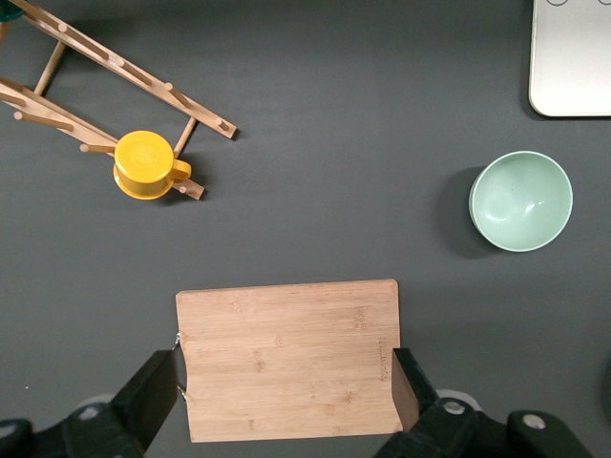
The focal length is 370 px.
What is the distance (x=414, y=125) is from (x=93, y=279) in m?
0.54

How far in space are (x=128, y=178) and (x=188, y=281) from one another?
0.18 meters

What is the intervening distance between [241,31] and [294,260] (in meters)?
0.34

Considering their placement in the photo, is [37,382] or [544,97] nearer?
[544,97]

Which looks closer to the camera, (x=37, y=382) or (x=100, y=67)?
(x=100, y=67)

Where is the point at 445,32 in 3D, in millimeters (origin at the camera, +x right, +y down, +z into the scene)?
(195, -286, 524)

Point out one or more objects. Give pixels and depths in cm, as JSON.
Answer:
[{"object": "wooden cutting board", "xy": [285, 359], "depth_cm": 55.5}]

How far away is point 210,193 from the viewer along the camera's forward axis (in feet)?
1.80

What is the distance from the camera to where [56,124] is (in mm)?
457

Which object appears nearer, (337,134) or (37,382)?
(337,134)

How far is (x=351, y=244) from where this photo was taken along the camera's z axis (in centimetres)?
55.1

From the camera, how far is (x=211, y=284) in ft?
1.84

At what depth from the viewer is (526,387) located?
0.56 meters

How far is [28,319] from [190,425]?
301 millimetres

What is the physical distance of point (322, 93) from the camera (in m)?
0.53

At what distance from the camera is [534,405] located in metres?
0.57

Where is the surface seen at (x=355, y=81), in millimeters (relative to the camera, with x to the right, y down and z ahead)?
(68, -218, 531)

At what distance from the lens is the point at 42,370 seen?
0.58 meters
